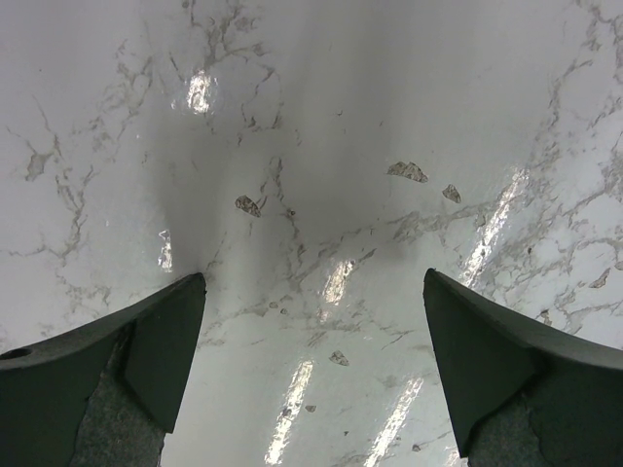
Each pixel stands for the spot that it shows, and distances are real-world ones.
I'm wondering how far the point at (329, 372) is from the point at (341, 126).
11.4 cm.
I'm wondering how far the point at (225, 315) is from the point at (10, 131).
10.0 cm.
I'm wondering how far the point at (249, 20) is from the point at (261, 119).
3.0 cm.
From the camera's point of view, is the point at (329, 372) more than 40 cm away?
No.
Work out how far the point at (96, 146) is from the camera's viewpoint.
12.9 cm.
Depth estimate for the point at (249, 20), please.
11.9 cm.
